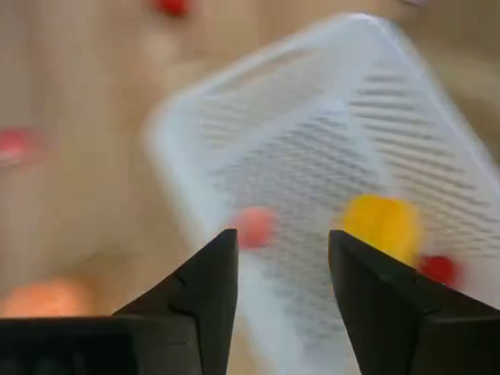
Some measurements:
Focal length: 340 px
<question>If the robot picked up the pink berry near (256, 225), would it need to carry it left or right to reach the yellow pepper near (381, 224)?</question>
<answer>right</answer>
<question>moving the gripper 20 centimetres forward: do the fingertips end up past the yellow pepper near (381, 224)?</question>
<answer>yes</answer>
